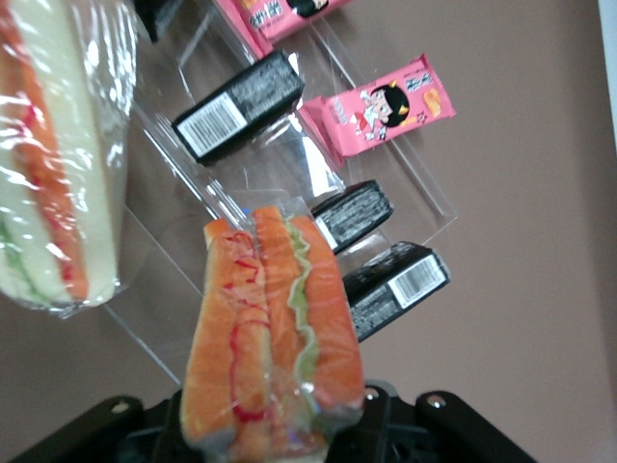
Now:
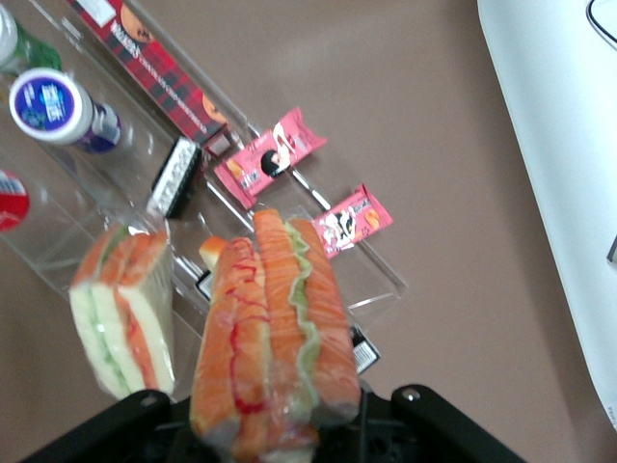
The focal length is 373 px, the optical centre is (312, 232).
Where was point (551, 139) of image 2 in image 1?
out of view
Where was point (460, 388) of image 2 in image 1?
[495, 355]
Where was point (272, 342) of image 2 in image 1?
moved
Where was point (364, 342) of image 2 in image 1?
[430, 256]
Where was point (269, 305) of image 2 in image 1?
moved
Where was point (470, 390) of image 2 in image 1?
[507, 359]
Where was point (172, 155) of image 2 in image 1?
out of view
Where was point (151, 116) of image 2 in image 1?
out of view
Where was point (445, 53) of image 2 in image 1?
out of view
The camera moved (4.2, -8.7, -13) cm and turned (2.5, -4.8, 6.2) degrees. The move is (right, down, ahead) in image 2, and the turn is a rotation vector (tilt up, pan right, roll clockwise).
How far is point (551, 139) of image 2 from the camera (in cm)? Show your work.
Same point in image 1: out of view, so can't triangulate
Estimated depth ≈ 46.8 cm
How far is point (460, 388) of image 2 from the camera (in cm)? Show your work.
Same point in image 1: (495, 355)
Lens distortion: small
Corrected for the turn = (495, 355) rotated by (-2.5, 4.8, -6.2) degrees = (553, 356)
Shift in x = 553 - 460 = 93 px
Pixels from centre = 553 - 312 = 241 px
Depth = (focal length × move right - pixels from centre × move ahead) / shift = (373 × 4.2 - 241 × (-13)) / 93 = (1566.6 - (-3133)) / 93 = 4699.6 / 93 = 50.5 cm
